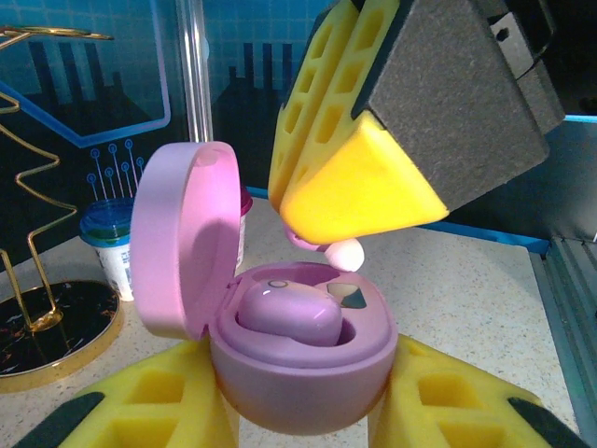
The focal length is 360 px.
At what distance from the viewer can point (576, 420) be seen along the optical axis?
32.3 cm

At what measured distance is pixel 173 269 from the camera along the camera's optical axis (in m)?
0.056

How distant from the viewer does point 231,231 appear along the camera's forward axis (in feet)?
0.340

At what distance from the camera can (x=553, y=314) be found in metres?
0.465

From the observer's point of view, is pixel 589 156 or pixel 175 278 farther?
pixel 589 156

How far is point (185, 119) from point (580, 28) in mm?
807

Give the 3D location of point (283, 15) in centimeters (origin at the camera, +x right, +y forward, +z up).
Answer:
(-2.9, 67.5, 39.0)

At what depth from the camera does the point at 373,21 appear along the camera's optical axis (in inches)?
3.30

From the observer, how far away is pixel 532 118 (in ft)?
0.275

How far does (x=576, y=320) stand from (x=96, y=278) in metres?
0.633

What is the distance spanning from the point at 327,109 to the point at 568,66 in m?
0.063

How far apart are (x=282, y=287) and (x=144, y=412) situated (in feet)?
0.104

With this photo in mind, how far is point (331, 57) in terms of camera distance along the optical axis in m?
0.101

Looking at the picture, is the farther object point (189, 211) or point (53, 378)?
point (53, 378)

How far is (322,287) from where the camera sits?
3.57 inches

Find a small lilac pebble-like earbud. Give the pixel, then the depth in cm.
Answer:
(341,254), 10.1 cm

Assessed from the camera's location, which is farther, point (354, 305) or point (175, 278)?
point (354, 305)

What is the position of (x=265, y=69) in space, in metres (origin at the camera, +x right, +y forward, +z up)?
(-0.067, 0.730, 0.310)

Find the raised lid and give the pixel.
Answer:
[177,243]
